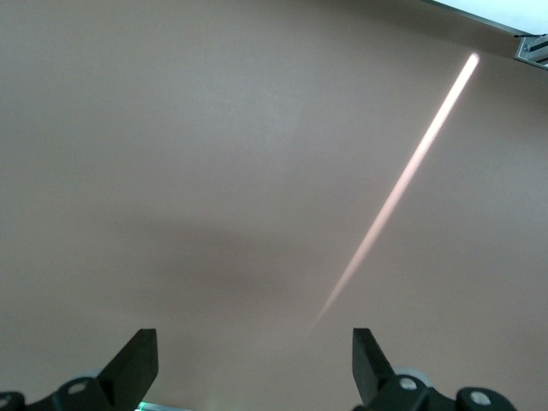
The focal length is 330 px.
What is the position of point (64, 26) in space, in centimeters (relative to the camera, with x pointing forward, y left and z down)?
(57.2, 36.9, -31.9)

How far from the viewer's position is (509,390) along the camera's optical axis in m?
0.772

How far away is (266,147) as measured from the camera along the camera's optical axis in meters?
0.635

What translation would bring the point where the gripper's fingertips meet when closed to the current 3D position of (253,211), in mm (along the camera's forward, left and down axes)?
(489, 36, -57)

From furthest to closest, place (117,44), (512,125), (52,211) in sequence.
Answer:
(512,125) → (52,211) → (117,44)

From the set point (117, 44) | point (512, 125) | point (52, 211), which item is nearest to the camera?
point (117, 44)

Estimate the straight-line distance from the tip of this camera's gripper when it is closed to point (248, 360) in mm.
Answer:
601

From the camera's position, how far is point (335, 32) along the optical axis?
24.04 inches

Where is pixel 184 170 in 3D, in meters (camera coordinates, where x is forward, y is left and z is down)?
(0.630, 0.175, -0.073)

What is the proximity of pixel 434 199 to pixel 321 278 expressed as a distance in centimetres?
28.5

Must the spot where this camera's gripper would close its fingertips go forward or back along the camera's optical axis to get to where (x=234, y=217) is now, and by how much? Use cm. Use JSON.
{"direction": "forward", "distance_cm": 48.7}

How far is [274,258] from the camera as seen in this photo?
2.205 ft

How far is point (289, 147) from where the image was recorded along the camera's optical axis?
63.9 cm

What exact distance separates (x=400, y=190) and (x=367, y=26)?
0.319 m

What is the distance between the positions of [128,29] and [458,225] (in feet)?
2.436

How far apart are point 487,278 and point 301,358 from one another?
441mm

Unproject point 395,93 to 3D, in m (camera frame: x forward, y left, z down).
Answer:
(0.638, -0.229, -0.223)

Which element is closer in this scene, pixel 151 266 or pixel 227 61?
pixel 227 61

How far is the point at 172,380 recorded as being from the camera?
698 millimetres

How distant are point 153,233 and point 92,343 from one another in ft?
0.875

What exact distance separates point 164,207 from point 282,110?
0.291 meters

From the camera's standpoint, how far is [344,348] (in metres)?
0.719

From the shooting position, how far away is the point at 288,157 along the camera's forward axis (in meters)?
0.641

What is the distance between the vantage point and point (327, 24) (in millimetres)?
607

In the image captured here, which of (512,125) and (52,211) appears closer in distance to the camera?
(52,211)

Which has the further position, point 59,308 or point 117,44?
point 59,308

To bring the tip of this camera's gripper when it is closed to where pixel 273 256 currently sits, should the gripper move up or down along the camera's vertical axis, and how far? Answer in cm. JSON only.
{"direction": "down", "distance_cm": 3.3}
